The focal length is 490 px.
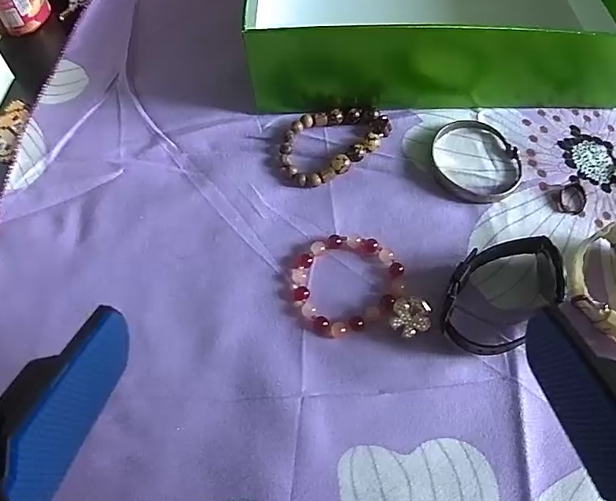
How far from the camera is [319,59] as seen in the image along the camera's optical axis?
0.263 m

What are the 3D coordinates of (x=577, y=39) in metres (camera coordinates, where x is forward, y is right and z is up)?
(0.239, 0.164, 0.122)

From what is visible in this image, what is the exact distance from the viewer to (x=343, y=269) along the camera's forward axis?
0.265 m

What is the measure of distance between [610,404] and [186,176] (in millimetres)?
266

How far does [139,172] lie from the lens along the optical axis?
29.5cm

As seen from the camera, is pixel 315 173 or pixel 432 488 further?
pixel 315 173

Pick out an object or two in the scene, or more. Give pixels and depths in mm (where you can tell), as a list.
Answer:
- silver bangle (473, 160)
- ring (569, 196)
- brown bead bracelet (335, 145)
- black watch (501, 292): 253 mm
- empty green box (444, 68): 269 mm
- red-pink bead bracelet (352, 295)

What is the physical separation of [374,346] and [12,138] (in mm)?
302

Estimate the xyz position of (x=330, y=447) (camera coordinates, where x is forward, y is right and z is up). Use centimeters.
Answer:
(22.6, 1.0, -9.8)

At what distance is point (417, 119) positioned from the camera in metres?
0.302

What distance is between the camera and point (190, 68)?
330 mm

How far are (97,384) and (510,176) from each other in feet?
0.862

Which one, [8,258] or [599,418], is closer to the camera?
[599,418]

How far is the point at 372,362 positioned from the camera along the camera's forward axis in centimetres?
24.3

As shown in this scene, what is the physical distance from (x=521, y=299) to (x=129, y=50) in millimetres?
333

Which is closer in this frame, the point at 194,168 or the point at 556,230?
the point at 556,230

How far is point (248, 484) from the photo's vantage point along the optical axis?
0.220 meters

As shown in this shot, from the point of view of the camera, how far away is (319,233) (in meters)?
0.273
